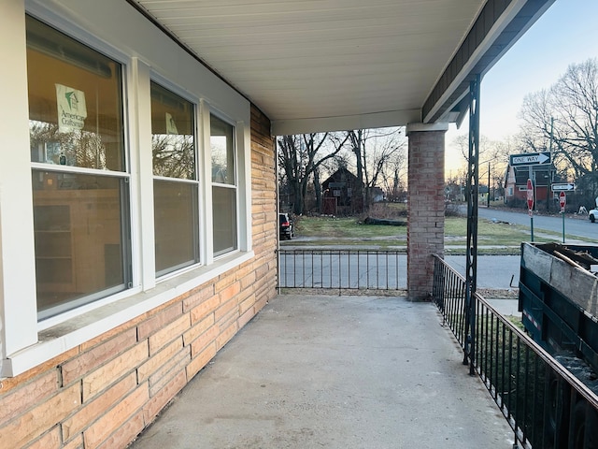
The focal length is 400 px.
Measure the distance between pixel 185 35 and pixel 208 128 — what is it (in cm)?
97

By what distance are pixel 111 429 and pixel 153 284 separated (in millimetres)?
911

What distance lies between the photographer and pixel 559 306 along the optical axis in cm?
315

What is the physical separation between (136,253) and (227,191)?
6.92 ft

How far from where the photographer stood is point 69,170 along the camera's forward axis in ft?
6.62

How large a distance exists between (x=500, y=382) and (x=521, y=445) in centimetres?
149

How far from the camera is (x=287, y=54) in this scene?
3.37 metres

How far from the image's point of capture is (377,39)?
305 centimetres

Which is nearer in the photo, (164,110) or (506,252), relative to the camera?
(164,110)

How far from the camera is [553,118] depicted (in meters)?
25.5

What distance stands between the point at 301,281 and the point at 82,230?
6936mm

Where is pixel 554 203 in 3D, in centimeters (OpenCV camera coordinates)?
(1920, -158, 2975)

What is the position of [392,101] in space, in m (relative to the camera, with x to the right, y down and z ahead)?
(1.22, -1.60, 5.16)

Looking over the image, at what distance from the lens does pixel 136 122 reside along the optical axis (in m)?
2.57

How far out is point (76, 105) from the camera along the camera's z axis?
2.10m

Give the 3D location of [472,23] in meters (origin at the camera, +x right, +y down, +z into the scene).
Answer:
(1.21, -1.40, 2.76)

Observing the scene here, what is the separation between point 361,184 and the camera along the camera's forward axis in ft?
96.2

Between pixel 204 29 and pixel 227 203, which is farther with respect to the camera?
pixel 227 203

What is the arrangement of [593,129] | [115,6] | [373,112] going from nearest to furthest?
[115,6], [373,112], [593,129]

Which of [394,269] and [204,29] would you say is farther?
[394,269]

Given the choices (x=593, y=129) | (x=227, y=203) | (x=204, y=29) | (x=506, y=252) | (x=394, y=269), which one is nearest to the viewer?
(x=204, y=29)

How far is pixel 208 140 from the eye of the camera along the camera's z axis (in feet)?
12.5

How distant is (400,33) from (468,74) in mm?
737
